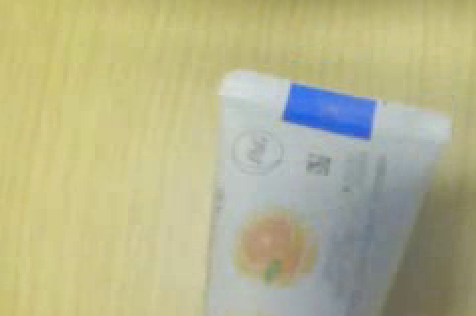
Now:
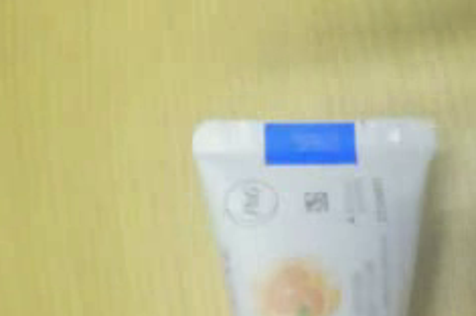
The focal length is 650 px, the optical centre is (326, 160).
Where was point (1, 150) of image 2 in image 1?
[11, 82]
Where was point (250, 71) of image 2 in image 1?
[367, 88]
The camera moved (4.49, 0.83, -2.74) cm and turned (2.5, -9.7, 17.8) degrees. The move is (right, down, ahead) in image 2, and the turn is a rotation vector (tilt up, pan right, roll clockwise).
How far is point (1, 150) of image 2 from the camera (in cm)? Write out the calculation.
In image 1: (11, 82)
Lens distortion: too large to triangulate
Depth ~ 17.3 cm
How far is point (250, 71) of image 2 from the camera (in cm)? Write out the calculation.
In image 1: (367, 88)
Lens distortion: too large to triangulate
Depth ~ 15.9 cm
